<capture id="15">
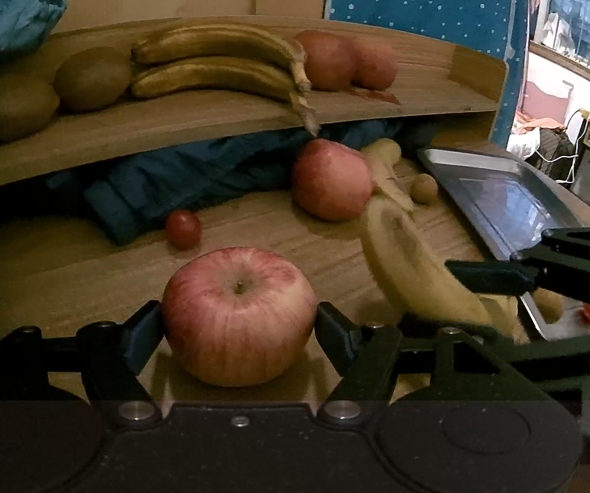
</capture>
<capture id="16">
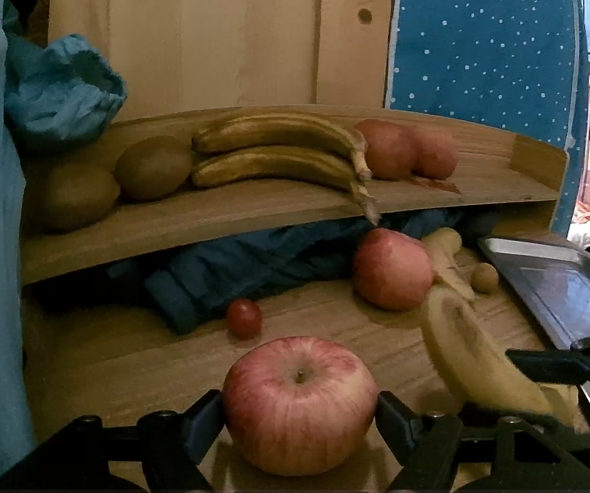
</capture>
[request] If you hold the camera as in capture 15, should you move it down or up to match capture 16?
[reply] Up.
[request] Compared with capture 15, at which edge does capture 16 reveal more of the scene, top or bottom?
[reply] Top.
